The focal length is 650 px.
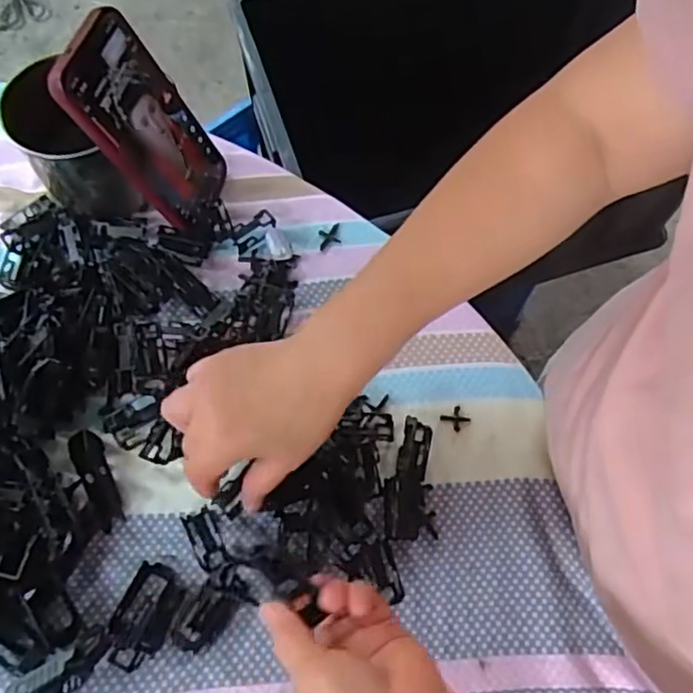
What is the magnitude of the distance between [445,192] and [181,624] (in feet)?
1.00

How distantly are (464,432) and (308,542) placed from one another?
0.13 metres

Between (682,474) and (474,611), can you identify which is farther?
(474,611)

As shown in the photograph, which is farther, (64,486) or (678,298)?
(64,486)

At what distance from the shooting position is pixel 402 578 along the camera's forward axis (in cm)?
42.4

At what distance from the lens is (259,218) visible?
0.52 meters

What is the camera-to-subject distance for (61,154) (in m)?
0.45

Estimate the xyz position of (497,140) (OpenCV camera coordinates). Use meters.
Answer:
(0.085, -0.116, 0.358)

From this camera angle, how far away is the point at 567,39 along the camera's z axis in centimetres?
113.2

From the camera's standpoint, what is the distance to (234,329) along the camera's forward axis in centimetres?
47.5

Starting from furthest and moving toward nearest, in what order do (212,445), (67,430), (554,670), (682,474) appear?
(67,430), (554,670), (212,445), (682,474)

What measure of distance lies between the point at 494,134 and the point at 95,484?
33.4 cm

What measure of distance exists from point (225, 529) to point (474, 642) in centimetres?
17.4

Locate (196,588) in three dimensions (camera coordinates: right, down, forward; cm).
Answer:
(-9.4, 15.2, 42.1)

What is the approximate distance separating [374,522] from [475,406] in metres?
0.11

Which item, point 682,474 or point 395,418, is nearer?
point 682,474

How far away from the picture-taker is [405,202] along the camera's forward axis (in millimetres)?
1483

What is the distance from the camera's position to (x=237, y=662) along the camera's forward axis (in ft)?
1.34

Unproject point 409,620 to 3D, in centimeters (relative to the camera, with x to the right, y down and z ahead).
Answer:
(4.0, 17.1, 41.5)

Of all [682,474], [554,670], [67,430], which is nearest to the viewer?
[682,474]

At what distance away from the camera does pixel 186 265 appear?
1.662 ft

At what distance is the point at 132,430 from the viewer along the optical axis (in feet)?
1.48

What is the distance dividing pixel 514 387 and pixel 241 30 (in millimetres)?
620
